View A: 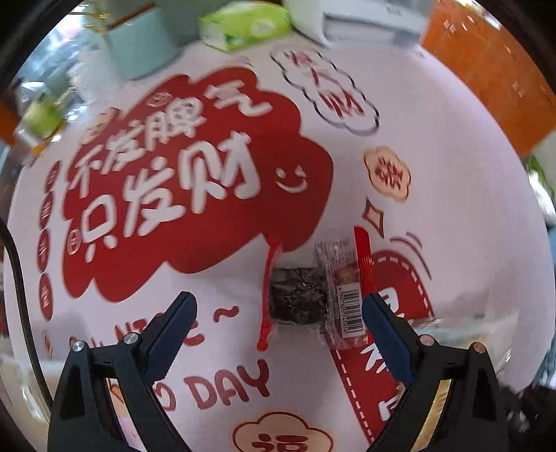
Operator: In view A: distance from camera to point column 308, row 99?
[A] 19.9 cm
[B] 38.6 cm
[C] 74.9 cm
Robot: [A] 19.9 cm
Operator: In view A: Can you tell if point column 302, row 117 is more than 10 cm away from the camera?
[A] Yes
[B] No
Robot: [A] Yes
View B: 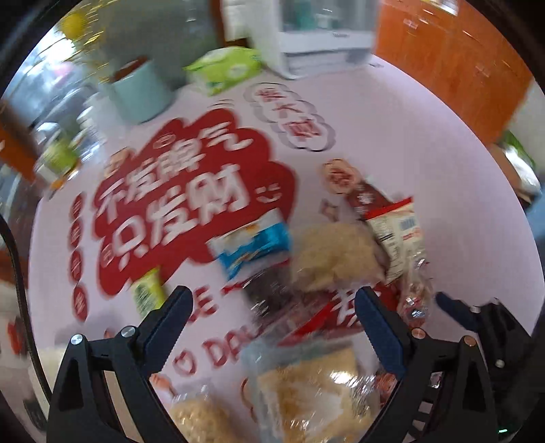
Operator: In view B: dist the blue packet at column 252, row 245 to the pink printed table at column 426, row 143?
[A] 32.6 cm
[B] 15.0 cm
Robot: [A] 32.6 cm
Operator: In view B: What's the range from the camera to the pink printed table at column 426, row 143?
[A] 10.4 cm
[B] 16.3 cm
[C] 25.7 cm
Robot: [C] 25.7 cm
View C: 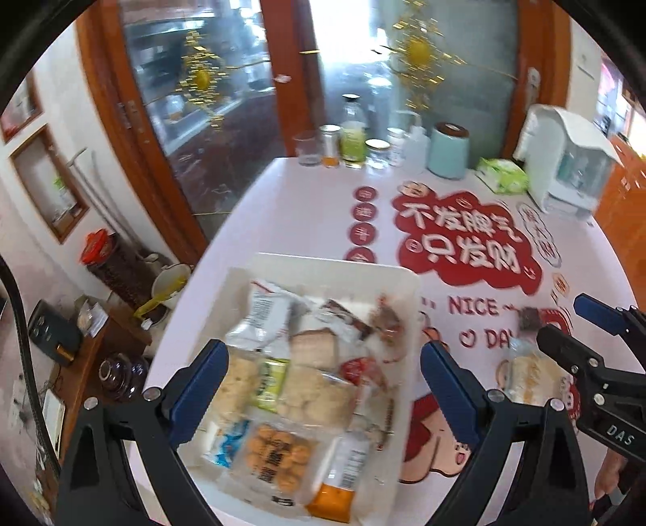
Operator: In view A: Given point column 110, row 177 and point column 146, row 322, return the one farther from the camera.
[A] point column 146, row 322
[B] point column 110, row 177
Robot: [B] point column 110, row 177
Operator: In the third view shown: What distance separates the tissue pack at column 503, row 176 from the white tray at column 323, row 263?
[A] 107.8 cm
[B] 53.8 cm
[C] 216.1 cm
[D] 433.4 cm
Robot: [B] 53.8 cm
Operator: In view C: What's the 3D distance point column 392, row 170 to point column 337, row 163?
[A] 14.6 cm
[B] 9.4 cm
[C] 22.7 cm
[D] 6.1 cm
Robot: [A] 14.6 cm
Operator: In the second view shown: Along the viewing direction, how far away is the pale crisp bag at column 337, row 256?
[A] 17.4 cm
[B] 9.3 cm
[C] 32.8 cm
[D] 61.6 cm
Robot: [A] 17.4 cm
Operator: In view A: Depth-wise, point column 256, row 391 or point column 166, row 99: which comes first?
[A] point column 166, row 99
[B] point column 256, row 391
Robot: [B] point column 256, row 391
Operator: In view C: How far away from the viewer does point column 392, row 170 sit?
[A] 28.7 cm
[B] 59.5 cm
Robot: [B] 59.5 cm
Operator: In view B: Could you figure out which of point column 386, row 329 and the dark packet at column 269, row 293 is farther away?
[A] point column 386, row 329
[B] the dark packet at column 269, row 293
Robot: [B] the dark packet at column 269, row 293
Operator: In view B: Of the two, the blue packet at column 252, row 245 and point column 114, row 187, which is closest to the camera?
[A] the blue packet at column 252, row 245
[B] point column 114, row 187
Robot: [A] the blue packet at column 252, row 245
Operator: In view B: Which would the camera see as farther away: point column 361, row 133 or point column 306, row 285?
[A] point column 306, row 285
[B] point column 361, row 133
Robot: [B] point column 361, row 133
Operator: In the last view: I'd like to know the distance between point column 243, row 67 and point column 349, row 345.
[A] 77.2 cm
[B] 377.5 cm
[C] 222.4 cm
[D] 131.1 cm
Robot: [A] 77.2 cm
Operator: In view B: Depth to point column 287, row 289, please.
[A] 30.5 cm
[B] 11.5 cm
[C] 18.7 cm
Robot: [C] 18.7 cm
